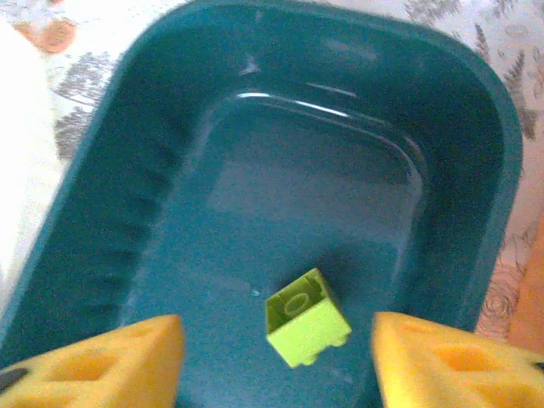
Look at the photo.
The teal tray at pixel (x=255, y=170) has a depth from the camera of 19 centimeters.
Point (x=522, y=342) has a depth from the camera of 15 centimeters.
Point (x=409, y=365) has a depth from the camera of 7 centimeters.
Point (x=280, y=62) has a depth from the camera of 16 centimeters.
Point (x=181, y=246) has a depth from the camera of 19 centimeters.
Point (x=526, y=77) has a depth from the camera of 17 centimeters.
